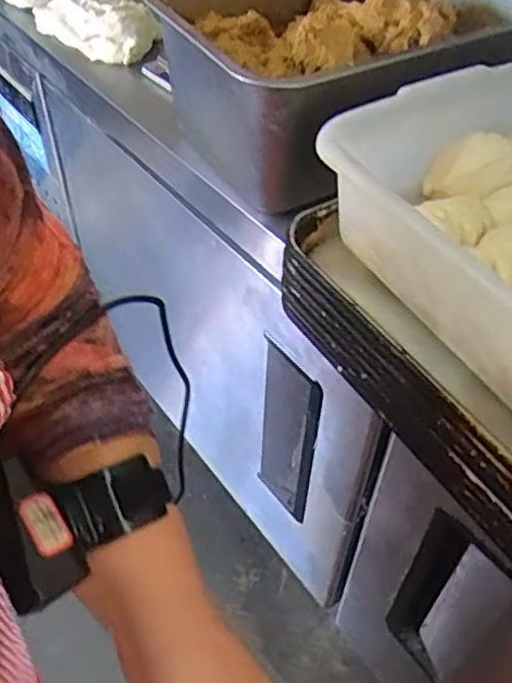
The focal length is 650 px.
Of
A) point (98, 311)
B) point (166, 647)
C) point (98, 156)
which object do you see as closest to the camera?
point (166, 647)

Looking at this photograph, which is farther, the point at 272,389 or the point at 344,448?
the point at 272,389

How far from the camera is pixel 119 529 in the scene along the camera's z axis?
33.5 centimetres

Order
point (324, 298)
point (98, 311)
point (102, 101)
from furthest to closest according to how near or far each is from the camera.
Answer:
point (102, 101)
point (324, 298)
point (98, 311)

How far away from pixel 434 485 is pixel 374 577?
0.25 metres

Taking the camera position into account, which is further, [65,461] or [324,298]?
[324,298]

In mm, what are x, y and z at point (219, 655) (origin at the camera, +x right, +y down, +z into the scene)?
(-18, 152, 320)

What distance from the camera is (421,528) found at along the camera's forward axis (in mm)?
674

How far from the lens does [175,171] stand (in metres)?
0.73

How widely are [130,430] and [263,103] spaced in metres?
0.31

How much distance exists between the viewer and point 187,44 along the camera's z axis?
1.899ft

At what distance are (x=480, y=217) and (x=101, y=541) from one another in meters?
0.33

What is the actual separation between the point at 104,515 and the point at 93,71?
694mm

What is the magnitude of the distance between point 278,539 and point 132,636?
752mm

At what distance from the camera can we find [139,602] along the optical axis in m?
0.33

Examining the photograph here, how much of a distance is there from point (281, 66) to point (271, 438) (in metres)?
0.49

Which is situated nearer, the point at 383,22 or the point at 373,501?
the point at 383,22

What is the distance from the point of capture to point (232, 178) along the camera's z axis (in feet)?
2.17

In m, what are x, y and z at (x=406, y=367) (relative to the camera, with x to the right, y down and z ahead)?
(0.094, 0.016, 0.409)

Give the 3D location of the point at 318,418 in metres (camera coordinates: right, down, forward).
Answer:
(0.071, 0.087, 0.739)

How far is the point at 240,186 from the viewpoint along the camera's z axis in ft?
2.14

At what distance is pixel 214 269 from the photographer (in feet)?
2.54

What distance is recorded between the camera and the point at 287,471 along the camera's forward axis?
0.91m
